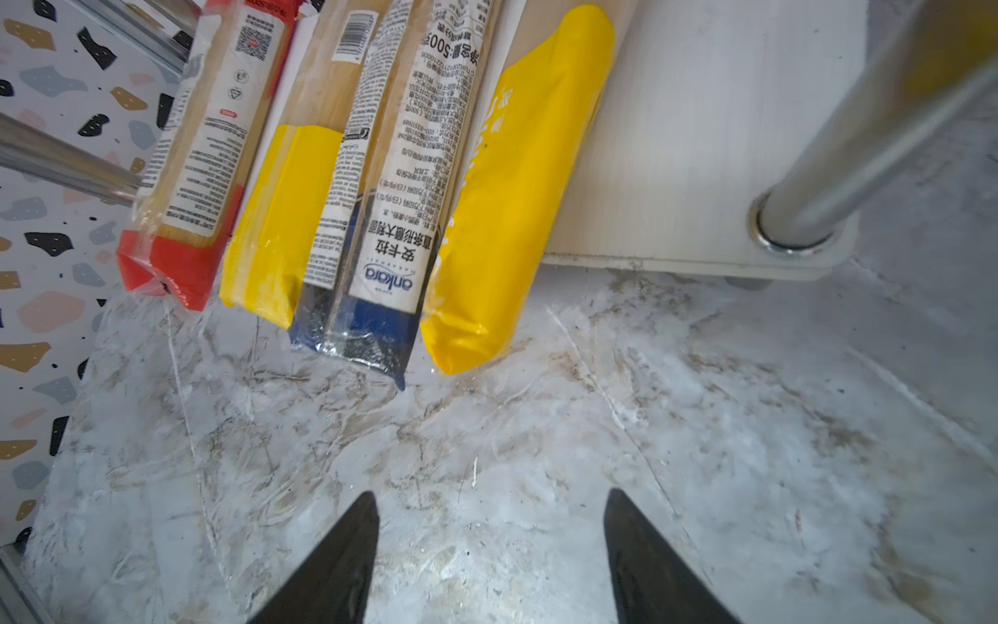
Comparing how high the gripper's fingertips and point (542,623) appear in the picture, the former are higher.
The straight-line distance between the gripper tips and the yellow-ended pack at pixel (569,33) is 6.5 inches.
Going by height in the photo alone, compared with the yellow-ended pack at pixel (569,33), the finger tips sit lower.
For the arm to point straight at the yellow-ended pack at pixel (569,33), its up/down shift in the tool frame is 4.6 inches up.
